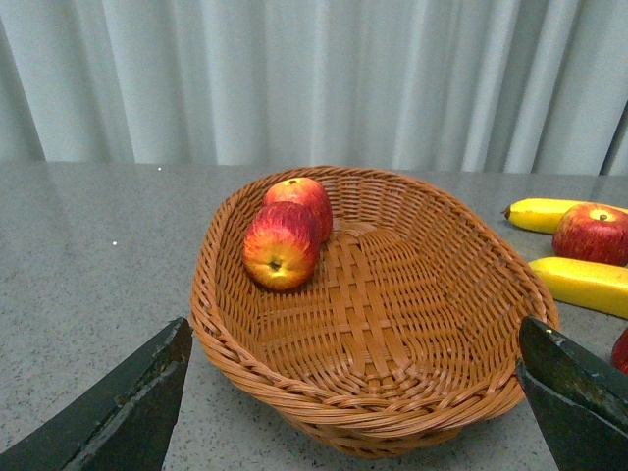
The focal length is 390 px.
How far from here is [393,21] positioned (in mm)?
586

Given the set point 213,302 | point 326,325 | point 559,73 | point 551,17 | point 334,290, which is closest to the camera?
point 213,302

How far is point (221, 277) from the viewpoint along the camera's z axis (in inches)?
11.19

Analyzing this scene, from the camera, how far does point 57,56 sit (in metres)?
0.602

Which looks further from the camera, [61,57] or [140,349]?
[61,57]

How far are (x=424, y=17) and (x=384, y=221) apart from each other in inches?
13.04

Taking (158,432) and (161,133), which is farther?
(161,133)

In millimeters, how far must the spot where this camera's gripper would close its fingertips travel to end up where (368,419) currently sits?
90

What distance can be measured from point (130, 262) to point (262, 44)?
1.336 ft

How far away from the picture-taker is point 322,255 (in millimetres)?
392

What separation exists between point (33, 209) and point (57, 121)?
217mm

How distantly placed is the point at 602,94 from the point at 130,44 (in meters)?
0.732

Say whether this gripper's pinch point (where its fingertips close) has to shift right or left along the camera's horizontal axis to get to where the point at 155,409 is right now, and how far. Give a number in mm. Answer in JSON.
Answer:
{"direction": "left", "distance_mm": 42}

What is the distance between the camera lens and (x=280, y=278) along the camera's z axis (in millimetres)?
325

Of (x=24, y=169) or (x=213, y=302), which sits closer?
(x=213, y=302)

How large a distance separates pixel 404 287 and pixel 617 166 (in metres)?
0.570

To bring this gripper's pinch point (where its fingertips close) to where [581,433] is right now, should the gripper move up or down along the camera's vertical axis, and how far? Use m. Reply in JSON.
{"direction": "down", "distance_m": 0.017}

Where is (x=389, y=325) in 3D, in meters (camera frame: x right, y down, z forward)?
(0.059, 0.066, 0.308)

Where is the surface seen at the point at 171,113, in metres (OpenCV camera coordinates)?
(-0.240, -0.216, 0.657)

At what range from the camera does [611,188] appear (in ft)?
1.995

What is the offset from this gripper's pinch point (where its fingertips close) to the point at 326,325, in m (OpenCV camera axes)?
(0.001, 0.045, 0.207)

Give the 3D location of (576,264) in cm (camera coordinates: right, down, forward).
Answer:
(24.0, 2.1, 35.4)

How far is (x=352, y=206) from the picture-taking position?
45.9cm

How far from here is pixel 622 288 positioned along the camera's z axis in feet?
1.081

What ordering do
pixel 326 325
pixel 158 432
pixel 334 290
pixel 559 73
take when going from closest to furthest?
pixel 158 432
pixel 326 325
pixel 334 290
pixel 559 73

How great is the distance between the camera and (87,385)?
0.268 m

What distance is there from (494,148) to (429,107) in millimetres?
144
